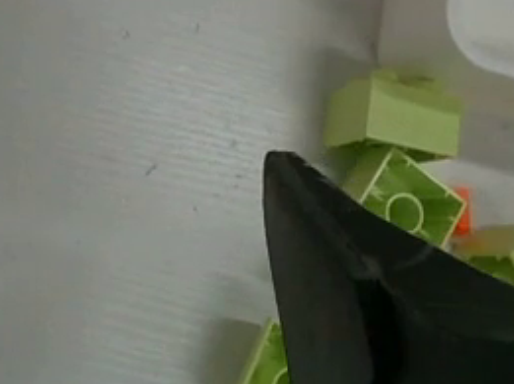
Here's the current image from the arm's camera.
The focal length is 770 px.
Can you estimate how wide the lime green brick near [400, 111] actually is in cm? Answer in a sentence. The width across the lime green brick near [400, 111] works out to 2.1 centimetres.
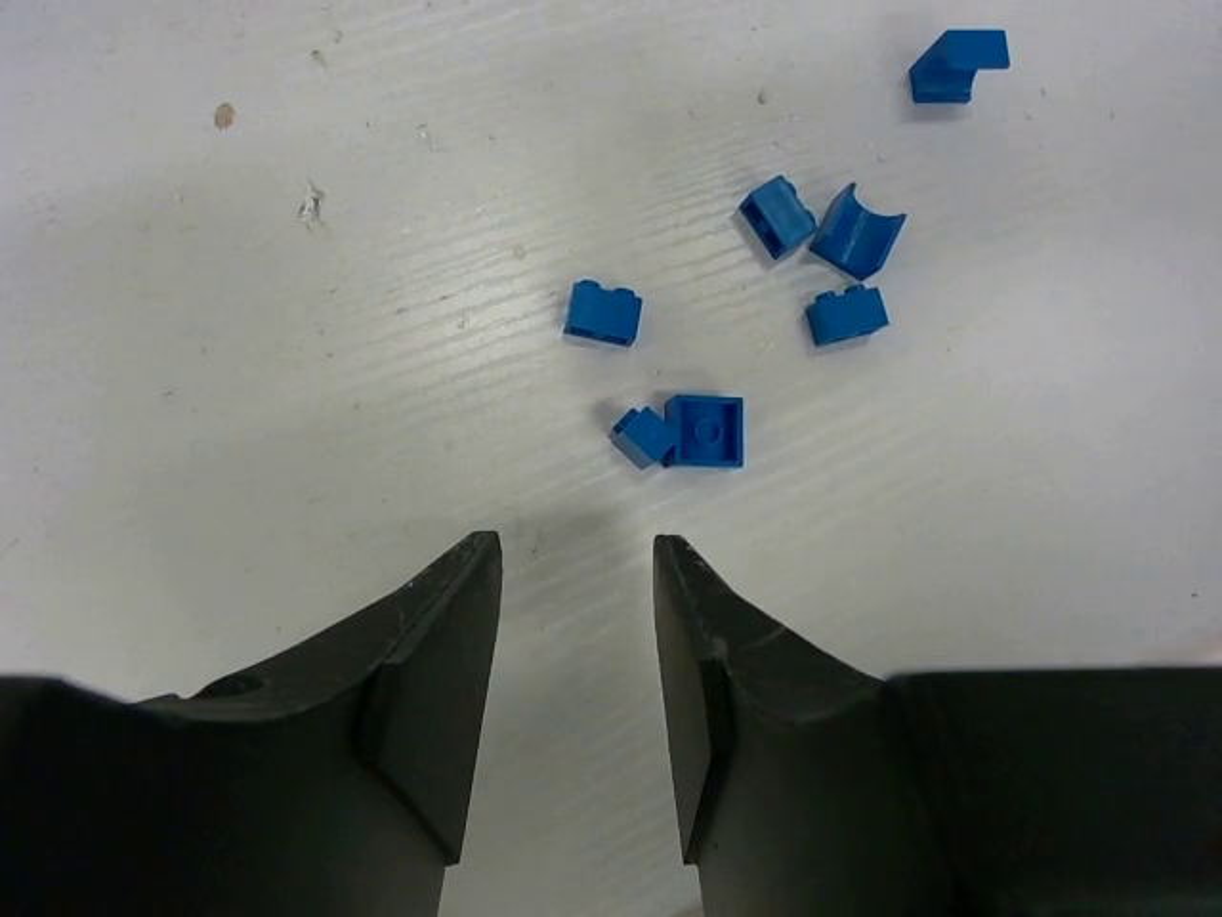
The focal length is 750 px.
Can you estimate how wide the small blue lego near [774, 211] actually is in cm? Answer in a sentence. The width across the small blue lego near [774, 211] works out to 1.2 centimetres.
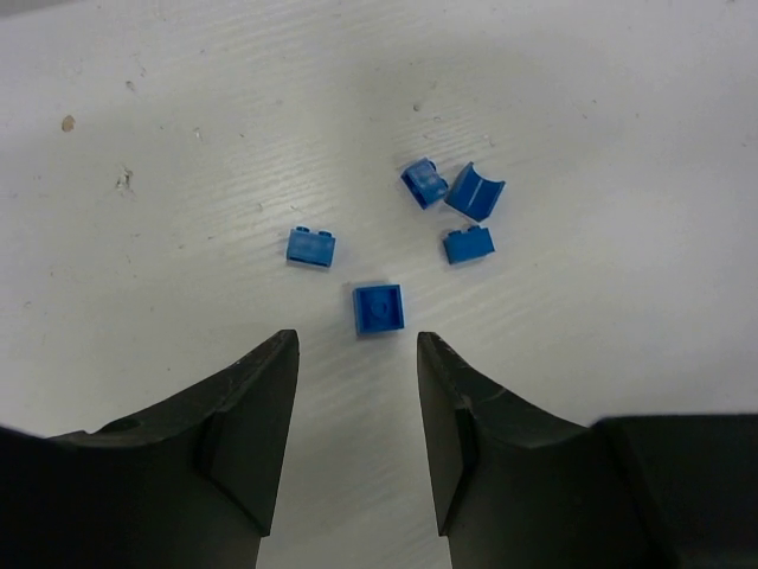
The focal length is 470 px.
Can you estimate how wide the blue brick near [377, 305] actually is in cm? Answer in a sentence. The width across the blue brick near [377, 305] works out to 1.7 centimetres.
